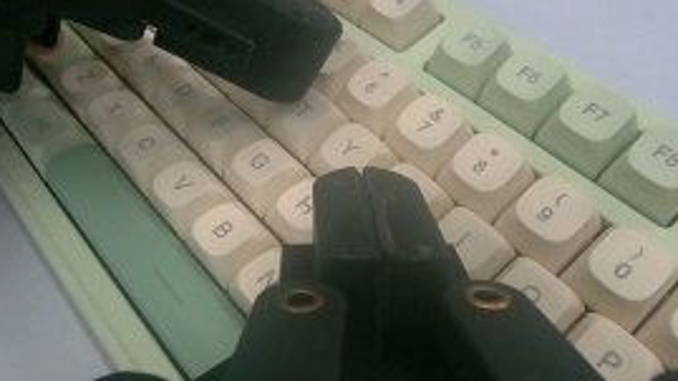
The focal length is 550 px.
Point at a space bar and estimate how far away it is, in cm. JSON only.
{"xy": [195, 319], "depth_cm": 12.4}
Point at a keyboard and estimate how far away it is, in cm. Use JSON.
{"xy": [676, 258], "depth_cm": 12.1}
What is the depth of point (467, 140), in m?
0.139
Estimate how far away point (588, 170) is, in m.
0.133
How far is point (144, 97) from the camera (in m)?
0.167
